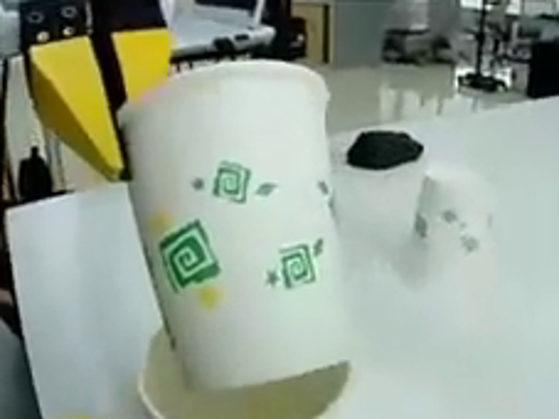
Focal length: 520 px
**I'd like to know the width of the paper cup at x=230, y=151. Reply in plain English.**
Maybe 5.5 cm.

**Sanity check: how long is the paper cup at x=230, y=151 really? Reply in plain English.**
8.6 cm or so.

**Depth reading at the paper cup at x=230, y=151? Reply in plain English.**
Estimated at 13.4 cm.

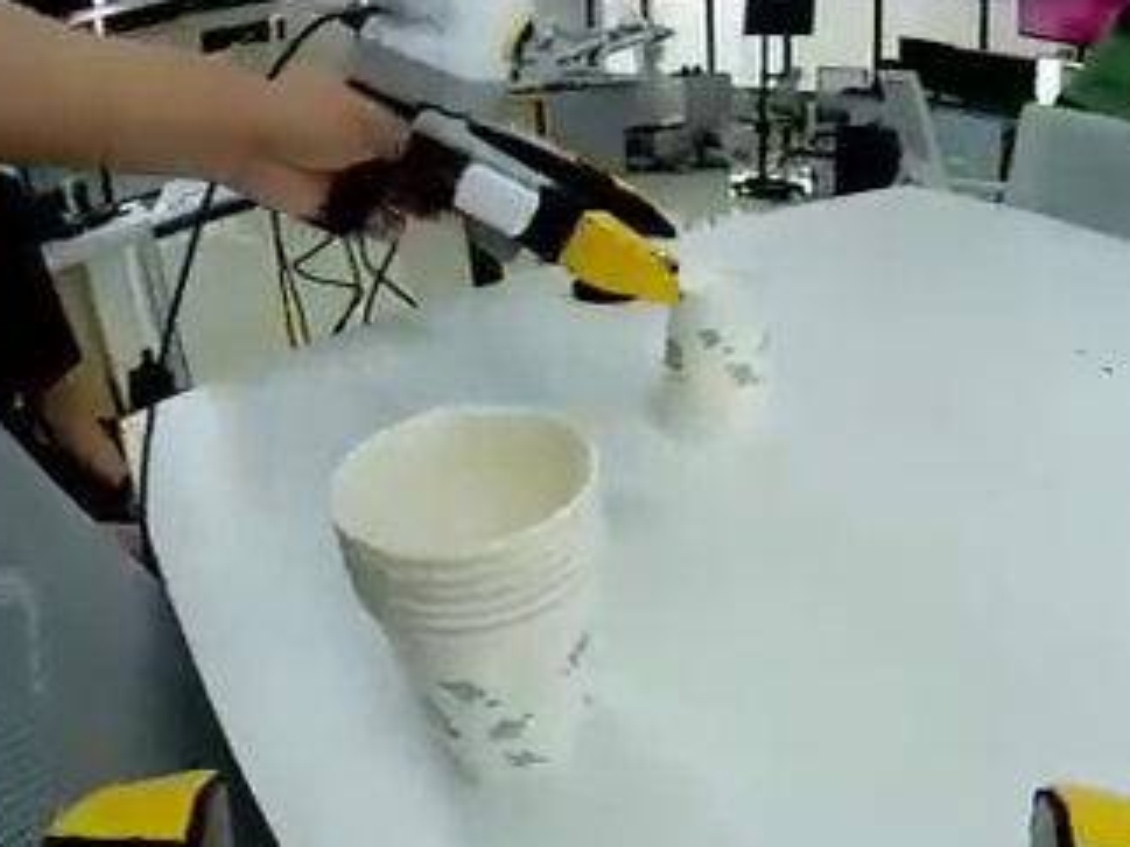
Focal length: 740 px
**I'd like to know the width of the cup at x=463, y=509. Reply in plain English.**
Maybe 6.0 cm.

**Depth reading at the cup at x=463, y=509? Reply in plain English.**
Estimated at 22.4 cm.

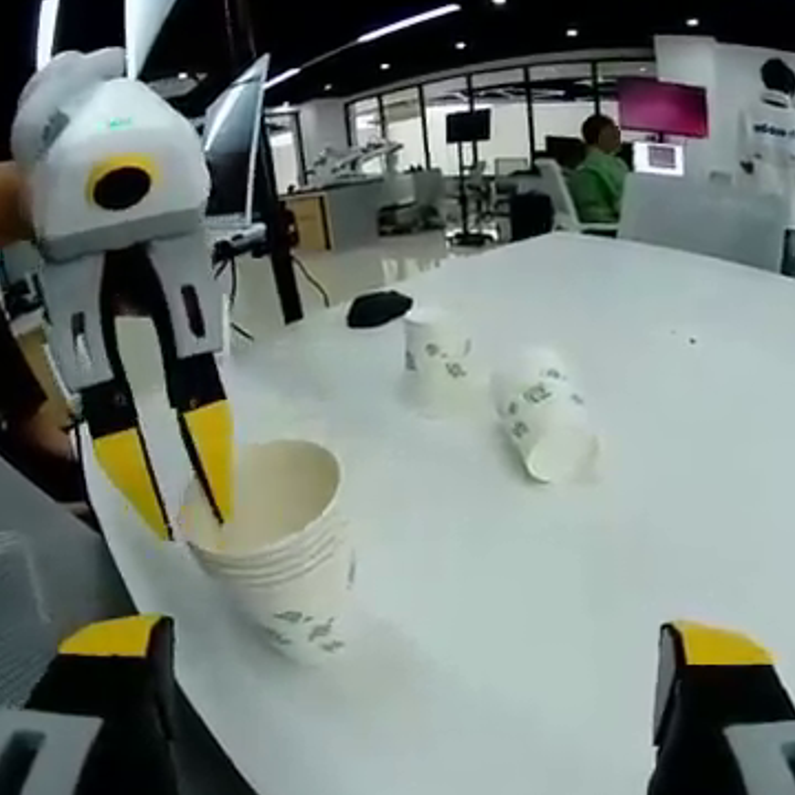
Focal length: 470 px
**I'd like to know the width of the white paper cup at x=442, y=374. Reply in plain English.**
Maybe 6.2 cm.

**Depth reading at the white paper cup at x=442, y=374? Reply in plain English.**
Estimated at 39.6 cm.

